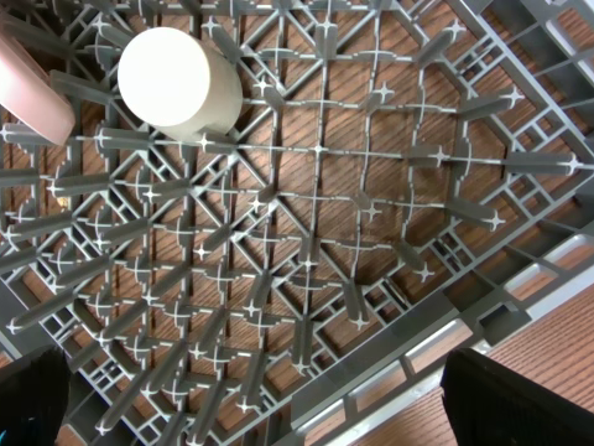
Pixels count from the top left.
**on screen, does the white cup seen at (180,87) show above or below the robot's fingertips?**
above

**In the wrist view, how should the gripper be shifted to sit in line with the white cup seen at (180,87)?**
4.6 centimetres to the left, then 4.5 centimetres up

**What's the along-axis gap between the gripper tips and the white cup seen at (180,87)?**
17.8 centimetres

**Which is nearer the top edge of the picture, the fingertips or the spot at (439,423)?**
the fingertips

